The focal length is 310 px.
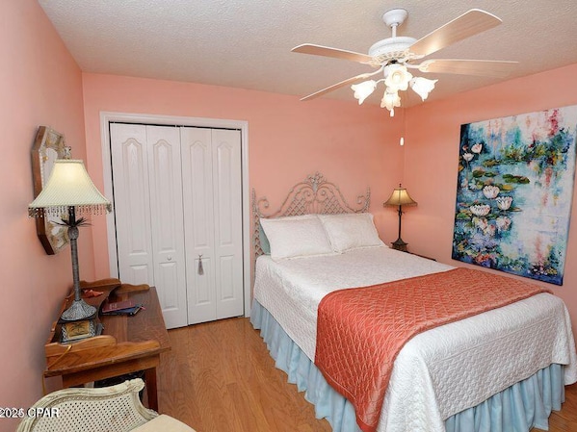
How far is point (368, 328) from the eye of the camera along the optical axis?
160cm

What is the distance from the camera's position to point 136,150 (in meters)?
2.88

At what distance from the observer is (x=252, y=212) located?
129 inches

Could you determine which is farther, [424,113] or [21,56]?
[424,113]

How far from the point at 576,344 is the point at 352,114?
2.97 m

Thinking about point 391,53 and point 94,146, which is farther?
point 94,146

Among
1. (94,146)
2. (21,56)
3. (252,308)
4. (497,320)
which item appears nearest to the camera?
(21,56)

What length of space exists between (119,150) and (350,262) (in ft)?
7.45

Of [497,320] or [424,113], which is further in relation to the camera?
[424,113]

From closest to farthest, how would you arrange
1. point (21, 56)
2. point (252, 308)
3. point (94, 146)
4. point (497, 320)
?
point (21, 56) → point (497, 320) → point (94, 146) → point (252, 308)

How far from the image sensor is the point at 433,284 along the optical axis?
7.08 feet

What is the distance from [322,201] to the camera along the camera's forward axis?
3606 mm

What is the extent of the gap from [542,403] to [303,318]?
1.53 m

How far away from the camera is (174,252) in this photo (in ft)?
10.1

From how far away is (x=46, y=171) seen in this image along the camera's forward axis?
5.20ft

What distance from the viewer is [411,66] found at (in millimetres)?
1504

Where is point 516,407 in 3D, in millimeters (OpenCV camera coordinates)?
(1285, 1079, 1743)

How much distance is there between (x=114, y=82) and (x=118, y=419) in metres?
2.59

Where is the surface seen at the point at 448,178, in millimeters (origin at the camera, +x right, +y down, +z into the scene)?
(1765, -413, 3433)

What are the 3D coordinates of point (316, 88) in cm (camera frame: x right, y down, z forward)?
(27, -124, 304)

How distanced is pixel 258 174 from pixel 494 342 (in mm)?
2418

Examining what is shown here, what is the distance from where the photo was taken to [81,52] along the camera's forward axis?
225 centimetres

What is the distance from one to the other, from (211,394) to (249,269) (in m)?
1.34
